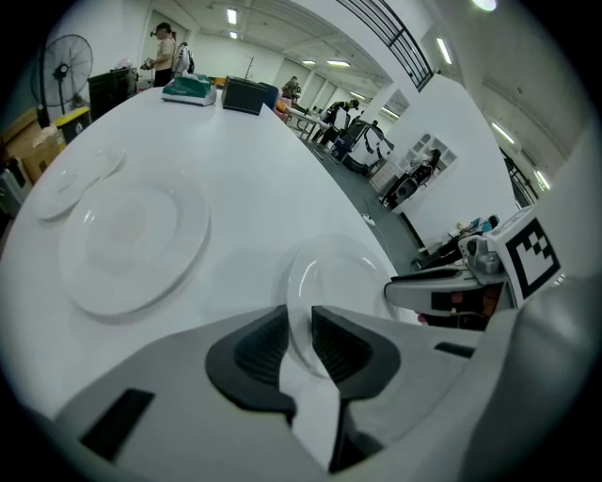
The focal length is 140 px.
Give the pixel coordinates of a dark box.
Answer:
(246, 95)

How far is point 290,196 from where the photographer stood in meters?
0.200

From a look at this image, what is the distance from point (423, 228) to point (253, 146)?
142.79 inches

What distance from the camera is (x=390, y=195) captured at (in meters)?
2.707

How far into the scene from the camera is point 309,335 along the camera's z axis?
11.3 centimetres

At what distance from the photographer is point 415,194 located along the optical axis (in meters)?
2.584

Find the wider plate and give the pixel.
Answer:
(131, 245)

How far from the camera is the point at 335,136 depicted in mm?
2320

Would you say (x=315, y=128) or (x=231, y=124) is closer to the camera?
(x=231, y=124)

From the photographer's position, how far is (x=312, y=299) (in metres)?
0.130

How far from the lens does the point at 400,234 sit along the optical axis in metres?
2.319

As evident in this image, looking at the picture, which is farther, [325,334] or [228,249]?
[228,249]

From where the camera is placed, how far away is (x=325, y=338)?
90 mm

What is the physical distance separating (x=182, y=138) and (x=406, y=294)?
0.388 metres

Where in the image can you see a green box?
(194,89)

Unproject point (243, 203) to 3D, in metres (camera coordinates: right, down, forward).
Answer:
(-0.063, -0.039, 0.154)

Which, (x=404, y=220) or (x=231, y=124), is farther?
(x=404, y=220)

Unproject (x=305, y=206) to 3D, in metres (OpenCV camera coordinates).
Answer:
(0.010, -0.045, 0.202)

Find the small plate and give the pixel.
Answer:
(71, 179)

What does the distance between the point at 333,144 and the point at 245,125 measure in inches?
107.24

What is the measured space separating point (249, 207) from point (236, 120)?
0.320 meters
